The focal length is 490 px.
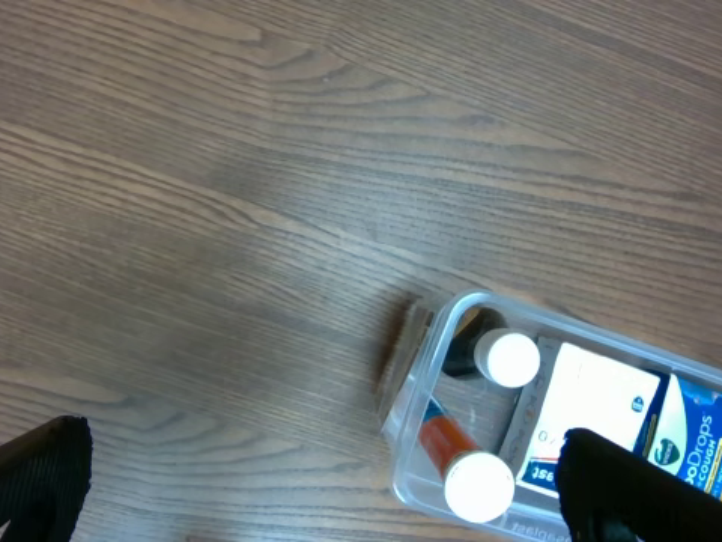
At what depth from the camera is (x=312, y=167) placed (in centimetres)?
35.9

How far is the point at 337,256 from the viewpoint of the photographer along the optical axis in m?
0.365

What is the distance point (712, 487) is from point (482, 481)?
257 millimetres

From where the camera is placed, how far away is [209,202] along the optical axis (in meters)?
0.347

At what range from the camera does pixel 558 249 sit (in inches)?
15.58

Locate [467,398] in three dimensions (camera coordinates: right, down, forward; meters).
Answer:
(0.082, 0.099, 0.386)

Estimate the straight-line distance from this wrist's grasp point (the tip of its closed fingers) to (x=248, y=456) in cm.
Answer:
29.3

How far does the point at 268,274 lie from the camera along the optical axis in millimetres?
356

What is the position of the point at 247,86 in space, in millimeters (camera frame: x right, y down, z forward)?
(-83, -134, 349)

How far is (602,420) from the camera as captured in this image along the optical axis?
356 millimetres

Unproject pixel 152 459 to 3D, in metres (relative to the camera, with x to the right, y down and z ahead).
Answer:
(-0.153, 0.139, 0.346)

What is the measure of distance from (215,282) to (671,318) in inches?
14.37

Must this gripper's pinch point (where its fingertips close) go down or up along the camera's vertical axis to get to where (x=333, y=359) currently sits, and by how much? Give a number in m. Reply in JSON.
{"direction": "down", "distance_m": 0.032}

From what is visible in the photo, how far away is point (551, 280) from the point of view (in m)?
0.396

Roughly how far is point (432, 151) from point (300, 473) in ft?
0.863

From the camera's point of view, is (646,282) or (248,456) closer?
(248,456)

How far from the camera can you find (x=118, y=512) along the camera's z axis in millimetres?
343

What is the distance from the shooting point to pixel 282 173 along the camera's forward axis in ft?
1.166

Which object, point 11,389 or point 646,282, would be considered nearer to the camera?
point 11,389

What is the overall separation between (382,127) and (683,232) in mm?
261

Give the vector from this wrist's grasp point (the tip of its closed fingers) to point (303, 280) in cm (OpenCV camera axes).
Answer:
(-3.5, -2.7, 26.6)

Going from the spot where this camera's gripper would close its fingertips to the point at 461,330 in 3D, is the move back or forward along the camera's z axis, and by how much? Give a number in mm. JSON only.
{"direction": "forward", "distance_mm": 215}

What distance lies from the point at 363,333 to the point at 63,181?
242 mm

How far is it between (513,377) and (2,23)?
1.328 ft

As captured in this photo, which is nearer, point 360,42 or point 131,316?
point 131,316
